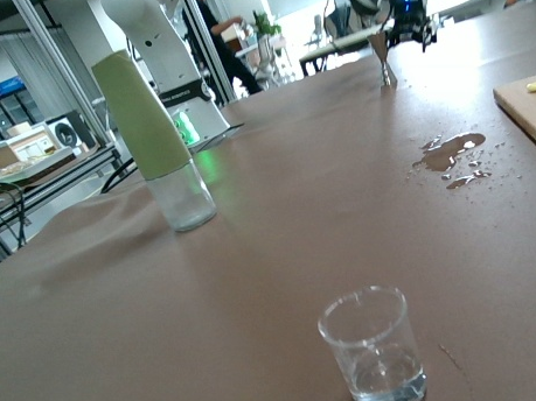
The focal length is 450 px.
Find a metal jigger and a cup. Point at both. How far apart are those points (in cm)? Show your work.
Metal jigger: pixel (376, 40), depth ~ 95.8 cm
Cup: pixel (376, 321), depth ~ 26.8 cm
Gap across the image ~ 51.6 cm
Depth gap = 95.8 - 26.8 = 69.0 cm
Total distance = sqrt(gap across the image**2 + depth gap**2) = sqrt(51.6**2 + 69.0**2) = 86.2 cm
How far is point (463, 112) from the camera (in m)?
0.692
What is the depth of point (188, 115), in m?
1.122
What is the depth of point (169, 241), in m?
0.622
